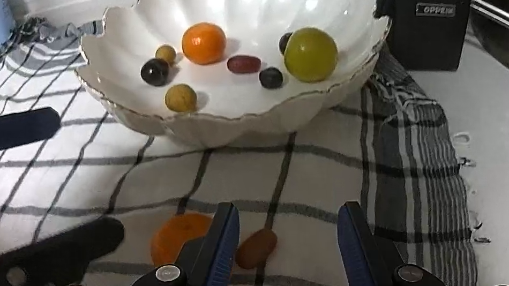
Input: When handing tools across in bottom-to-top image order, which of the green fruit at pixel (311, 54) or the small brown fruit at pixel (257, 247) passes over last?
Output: The green fruit.
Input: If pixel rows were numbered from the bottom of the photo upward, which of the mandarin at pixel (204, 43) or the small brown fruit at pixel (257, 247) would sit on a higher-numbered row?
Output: The mandarin.
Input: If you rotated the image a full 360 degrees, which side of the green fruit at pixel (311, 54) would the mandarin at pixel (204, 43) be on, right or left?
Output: Left.
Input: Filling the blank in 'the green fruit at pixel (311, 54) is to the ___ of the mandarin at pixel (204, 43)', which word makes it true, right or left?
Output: Right.
